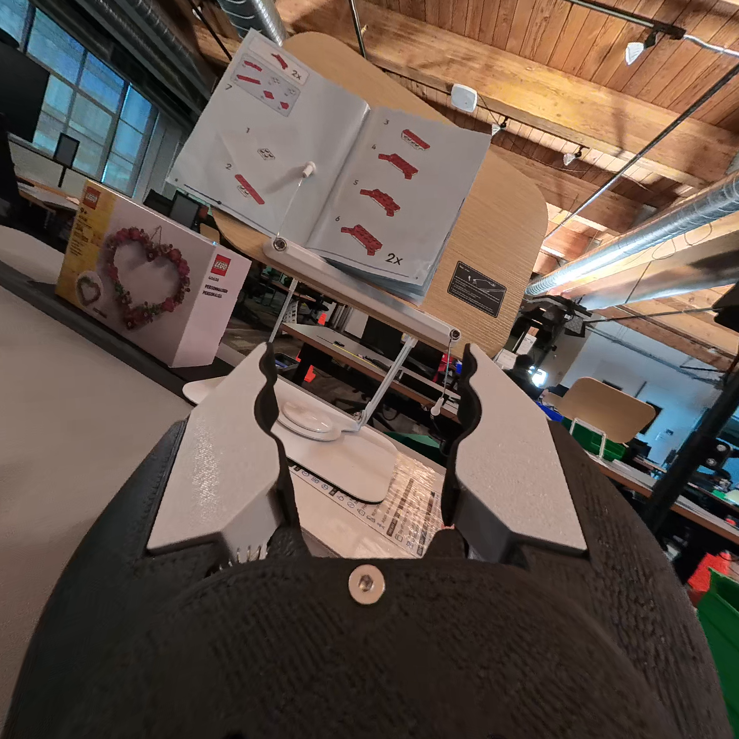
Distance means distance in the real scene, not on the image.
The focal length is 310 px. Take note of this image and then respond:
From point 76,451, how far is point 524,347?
360.4 centimetres

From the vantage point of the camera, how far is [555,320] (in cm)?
138.7

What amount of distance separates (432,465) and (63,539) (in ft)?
1.193

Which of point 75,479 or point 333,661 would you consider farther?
point 75,479

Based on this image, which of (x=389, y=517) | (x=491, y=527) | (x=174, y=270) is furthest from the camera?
(x=174, y=270)

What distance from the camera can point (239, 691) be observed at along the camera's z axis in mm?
40

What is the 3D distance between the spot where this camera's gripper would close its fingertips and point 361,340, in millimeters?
2458

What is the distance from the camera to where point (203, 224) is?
14.785 feet

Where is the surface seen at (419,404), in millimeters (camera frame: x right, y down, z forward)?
(258, 181, 1607)

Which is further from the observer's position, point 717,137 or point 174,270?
point 717,137

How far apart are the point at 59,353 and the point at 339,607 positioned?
34.6 centimetres

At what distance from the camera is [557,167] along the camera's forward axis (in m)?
3.737

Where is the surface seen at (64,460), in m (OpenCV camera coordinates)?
(-0.173, 0.052, 0.176)

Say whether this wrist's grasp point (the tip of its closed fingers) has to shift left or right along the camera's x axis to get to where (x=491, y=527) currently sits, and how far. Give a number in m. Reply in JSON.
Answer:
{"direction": "right", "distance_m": 0.026}

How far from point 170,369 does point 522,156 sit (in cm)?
481.9

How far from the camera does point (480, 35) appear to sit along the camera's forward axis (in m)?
2.676

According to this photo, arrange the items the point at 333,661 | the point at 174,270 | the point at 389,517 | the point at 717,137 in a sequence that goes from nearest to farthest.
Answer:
1. the point at 333,661
2. the point at 389,517
3. the point at 174,270
4. the point at 717,137

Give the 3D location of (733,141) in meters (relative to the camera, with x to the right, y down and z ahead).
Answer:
(2.894, -1.816, 2.468)

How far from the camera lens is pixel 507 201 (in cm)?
36.4

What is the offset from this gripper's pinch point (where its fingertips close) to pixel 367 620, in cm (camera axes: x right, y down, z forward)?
(0.0, 5.1, -10.7)

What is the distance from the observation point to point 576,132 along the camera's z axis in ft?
8.793

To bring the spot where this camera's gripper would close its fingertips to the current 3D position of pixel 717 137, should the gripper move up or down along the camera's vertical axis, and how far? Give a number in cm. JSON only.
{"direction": "up", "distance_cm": 184.1}

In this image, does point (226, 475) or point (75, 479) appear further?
point (75, 479)

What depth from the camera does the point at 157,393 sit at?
28.0 centimetres

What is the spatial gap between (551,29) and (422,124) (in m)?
3.432

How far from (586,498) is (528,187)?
41.8cm

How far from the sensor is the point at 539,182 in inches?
150.11
